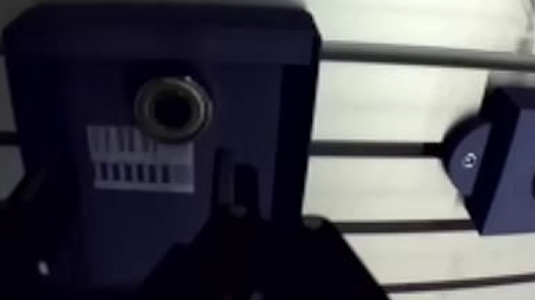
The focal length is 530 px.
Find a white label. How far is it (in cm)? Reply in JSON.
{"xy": [139, 164], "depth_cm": 24.8}
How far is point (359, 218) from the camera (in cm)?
27.2
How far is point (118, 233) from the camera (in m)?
0.27
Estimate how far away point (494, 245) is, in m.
0.28
